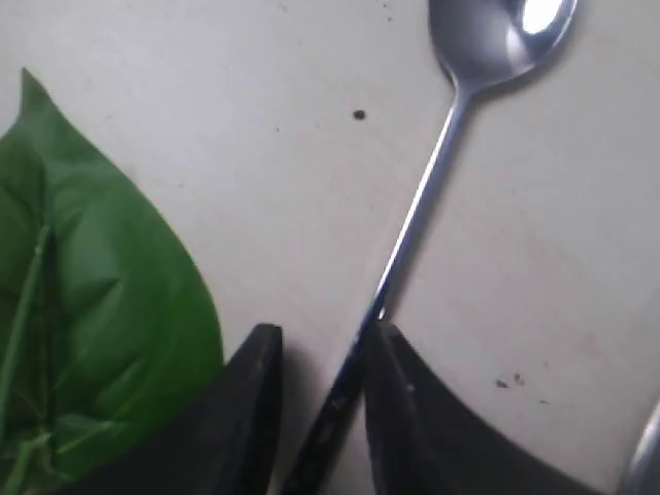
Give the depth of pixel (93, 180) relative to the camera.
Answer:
12.5 cm.
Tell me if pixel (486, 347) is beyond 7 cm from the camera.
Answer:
Yes.
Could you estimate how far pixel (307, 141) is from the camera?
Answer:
13.1 cm.
